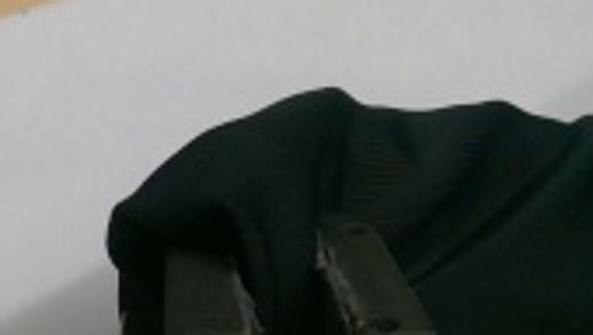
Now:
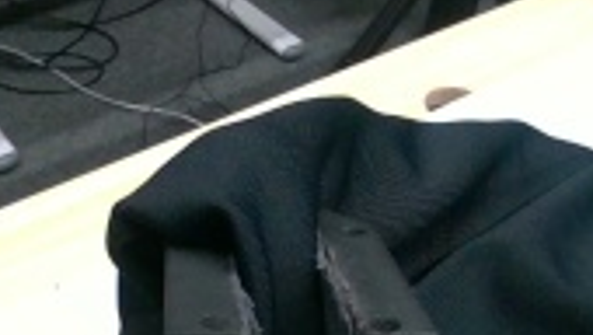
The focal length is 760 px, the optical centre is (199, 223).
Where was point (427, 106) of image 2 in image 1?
out of view
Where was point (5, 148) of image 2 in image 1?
out of view
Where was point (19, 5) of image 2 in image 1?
out of view
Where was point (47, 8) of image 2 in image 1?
out of view
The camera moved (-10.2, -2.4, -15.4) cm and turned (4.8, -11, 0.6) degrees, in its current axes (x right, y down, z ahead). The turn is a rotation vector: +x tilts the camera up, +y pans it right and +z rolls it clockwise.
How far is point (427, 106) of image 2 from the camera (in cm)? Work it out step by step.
Same point in image 1: out of view, so can't triangulate
Estimated depth ≈ 59.0 cm
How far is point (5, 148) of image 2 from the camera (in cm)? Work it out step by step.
Same point in image 1: out of view, so can't triangulate
Estimated depth ≈ 149.7 cm
